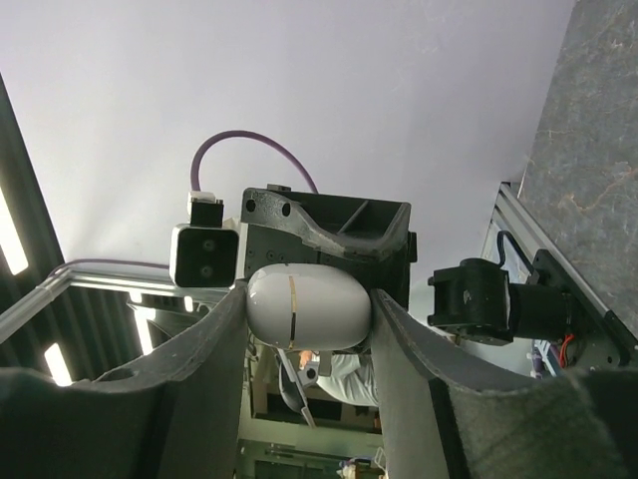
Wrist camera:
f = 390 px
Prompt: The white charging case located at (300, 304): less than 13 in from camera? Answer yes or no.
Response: yes

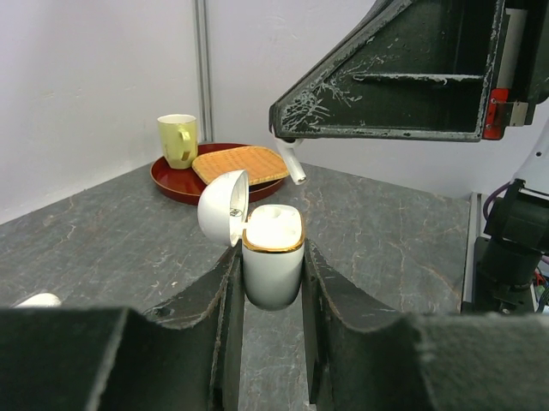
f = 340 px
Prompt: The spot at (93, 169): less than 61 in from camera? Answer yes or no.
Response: yes

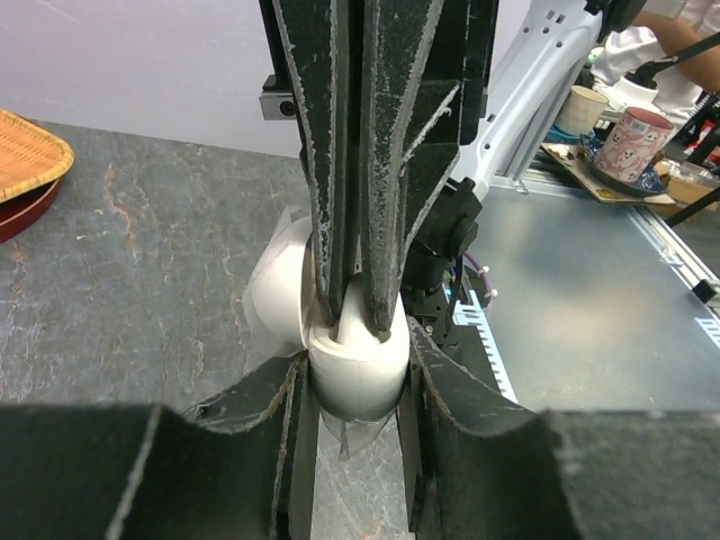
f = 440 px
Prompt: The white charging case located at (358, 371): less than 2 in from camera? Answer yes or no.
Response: no

